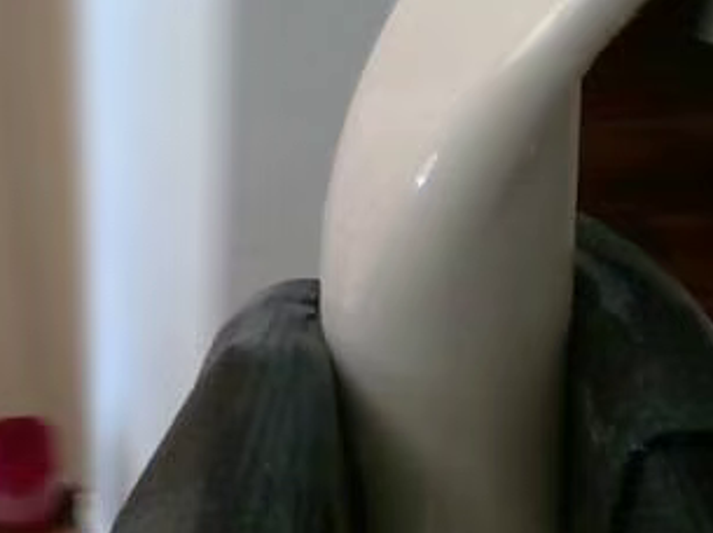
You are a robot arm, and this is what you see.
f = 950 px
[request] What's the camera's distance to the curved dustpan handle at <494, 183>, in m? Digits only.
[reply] 0.063
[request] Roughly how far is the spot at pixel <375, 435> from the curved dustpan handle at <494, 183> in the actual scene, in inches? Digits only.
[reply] 0.9
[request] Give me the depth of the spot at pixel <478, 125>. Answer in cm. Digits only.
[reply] 6.2
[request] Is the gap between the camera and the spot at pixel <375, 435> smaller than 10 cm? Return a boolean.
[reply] True
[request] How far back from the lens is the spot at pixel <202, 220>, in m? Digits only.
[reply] 0.547
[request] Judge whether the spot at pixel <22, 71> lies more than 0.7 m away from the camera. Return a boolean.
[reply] True
